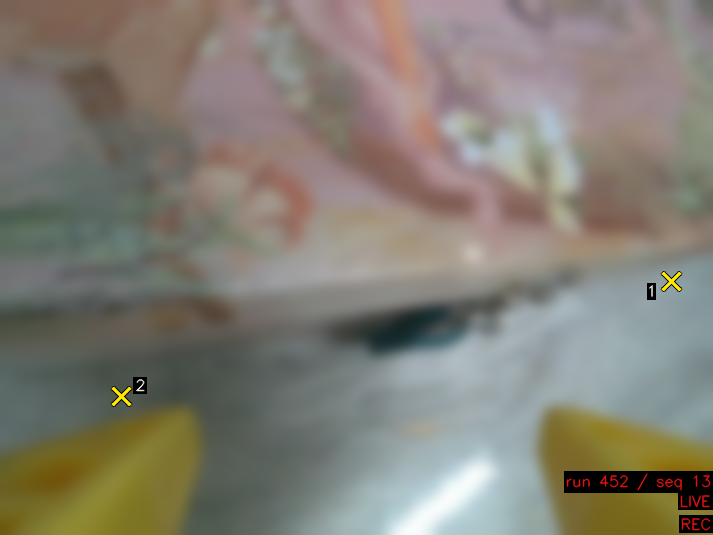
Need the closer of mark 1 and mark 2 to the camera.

Going with mark 2.

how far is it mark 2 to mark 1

Somewhere around 27.1cm.

